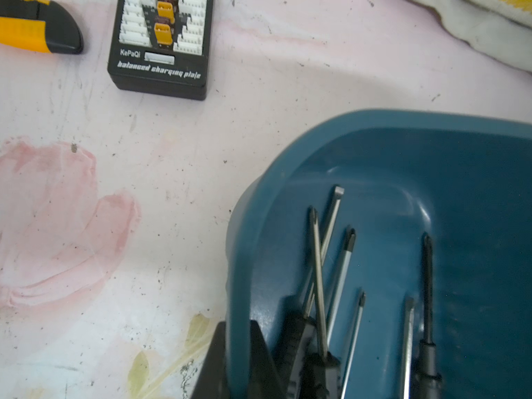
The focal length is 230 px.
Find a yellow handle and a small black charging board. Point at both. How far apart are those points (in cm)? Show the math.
Yellow handle: at (16, 32), depth ≈ 15.9 cm
Small black charging board: at (159, 49), depth ≈ 16.4 cm
Offset in the image plane ≈ 9.7 cm
Depth offset = 16.4 - 15.9 = 0.5 cm
Total distance = √(offset in the image plane² + depth offset²) = √(9.7² + 0.5²) = 9.7 cm
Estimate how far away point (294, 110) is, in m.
0.18
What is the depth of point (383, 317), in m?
0.15
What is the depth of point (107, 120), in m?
0.17
